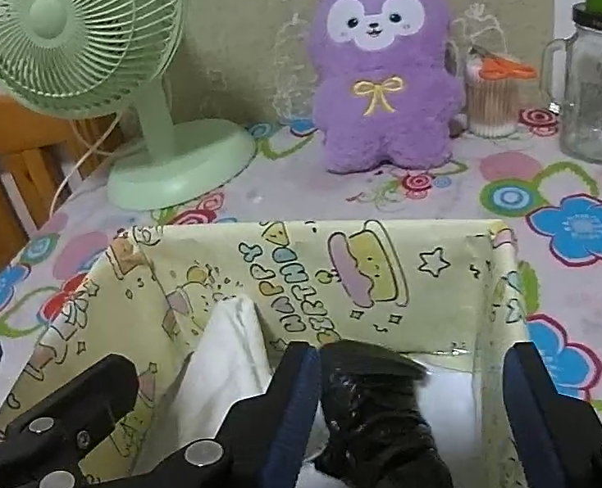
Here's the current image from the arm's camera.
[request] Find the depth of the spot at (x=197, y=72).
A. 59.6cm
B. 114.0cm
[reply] A. 59.6cm
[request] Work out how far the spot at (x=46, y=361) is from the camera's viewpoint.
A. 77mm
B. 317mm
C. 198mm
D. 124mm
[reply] C. 198mm
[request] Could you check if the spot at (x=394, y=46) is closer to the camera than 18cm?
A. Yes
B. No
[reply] B. No
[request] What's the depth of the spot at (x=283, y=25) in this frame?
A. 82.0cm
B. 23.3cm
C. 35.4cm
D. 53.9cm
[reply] D. 53.9cm
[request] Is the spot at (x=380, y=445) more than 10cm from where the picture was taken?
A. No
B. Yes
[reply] B. Yes
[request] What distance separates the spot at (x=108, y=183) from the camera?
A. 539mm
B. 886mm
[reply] A. 539mm
